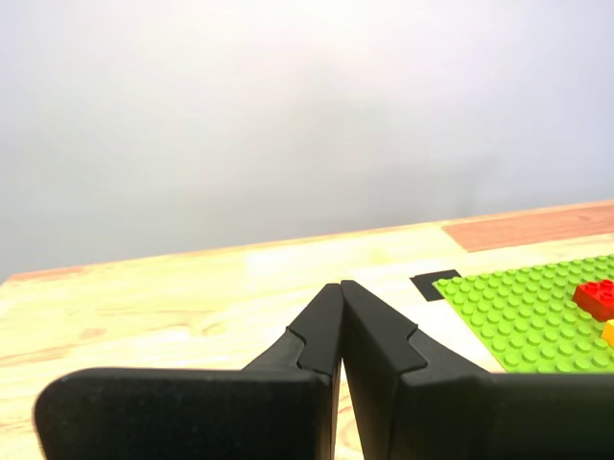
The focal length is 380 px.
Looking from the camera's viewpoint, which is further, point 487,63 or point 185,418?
point 487,63

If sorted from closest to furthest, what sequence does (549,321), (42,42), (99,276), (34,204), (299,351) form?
(299,351) < (549,321) < (99,276) < (42,42) < (34,204)

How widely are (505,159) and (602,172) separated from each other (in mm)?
348

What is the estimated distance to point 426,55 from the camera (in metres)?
0.951

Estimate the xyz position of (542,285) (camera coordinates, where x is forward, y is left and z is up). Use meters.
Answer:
(0.382, -0.243, -0.057)

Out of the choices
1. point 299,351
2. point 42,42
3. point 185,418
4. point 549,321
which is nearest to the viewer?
point 185,418

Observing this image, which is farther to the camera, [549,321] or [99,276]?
[99,276]

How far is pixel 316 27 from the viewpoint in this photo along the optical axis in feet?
2.909

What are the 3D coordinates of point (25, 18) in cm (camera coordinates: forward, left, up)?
(79.8, 59.4, 44.9)

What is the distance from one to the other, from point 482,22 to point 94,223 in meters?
1.129

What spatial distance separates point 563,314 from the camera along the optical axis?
346 millimetres

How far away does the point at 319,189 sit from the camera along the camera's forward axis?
1058 mm

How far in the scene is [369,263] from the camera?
0.448 m

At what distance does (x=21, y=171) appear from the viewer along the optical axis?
0.919 m

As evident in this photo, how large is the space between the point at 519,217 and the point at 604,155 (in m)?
0.891

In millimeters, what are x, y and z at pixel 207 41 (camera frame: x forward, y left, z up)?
(864, 223, 433)

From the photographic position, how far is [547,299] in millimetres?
361

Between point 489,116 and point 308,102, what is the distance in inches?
20.31

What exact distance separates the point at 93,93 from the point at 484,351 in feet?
3.107

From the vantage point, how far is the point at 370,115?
992 mm

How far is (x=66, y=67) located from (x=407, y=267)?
0.873 m

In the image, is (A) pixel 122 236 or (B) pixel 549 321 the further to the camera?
(A) pixel 122 236

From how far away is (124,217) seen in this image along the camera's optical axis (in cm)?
100.3
